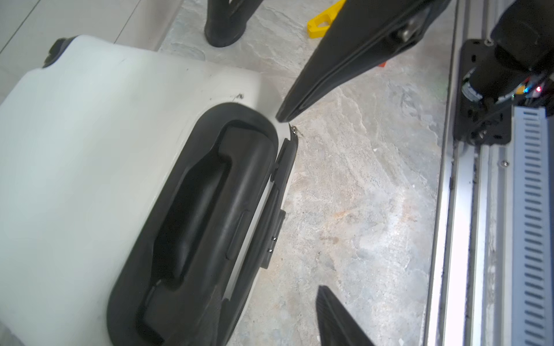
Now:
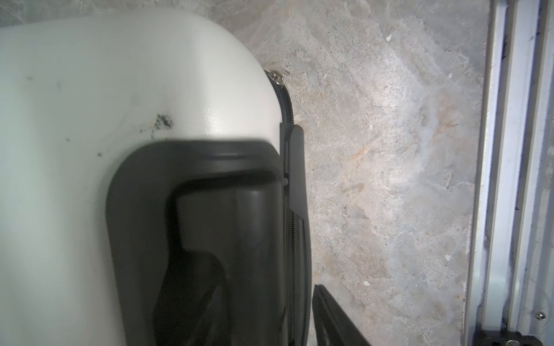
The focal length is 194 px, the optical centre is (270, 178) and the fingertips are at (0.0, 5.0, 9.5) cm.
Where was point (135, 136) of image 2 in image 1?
[227, 98]
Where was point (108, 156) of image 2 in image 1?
[213, 101]
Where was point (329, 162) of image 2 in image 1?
[316, 212]
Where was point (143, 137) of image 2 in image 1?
[230, 99]
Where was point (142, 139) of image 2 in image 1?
[229, 100]
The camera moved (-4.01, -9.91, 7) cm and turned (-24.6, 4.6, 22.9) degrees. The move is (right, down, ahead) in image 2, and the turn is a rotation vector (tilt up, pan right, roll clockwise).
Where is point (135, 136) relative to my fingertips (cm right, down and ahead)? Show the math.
Match in image 1: (227, 98)
Lens distortion: small, but non-square pixels can throw off triangulation
Depth: about 8.0 cm
Right of the camera = (x - centre x) * depth / focal length = (135 - 270) * 8.0 / 194 = -5.6 cm
Down from the camera = (y - centre y) * depth / focal length = (136 - 178) * 8.0 / 194 = -1.7 cm
Offset = (right, down, depth) - fingertips = (-5.6, -1.7, 8.0) - (0.0, 5.0, 9.5) = (-5.6, -6.7, -1.5) cm
Between the fingers? no
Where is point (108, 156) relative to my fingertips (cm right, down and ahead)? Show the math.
Match in image 1: (213, 101)
Lens distortion: small, but non-square pixels can throw off triangulation
Depth: about 8.0 cm
Right of the camera = (x - centre x) * depth / focal length = (108 - 270) * 8.0 / 194 = -6.7 cm
Down from the camera = (y - centre y) * depth / focal length = (156 - 178) * 8.0 / 194 = -0.9 cm
Offset = (right, down, depth) - fingertips = (-6.7, -0.9, 8.0) - (0.0, 5.0, 9.5) = (-6.7, -5.9, -1.5) cm
Between the fingers? no
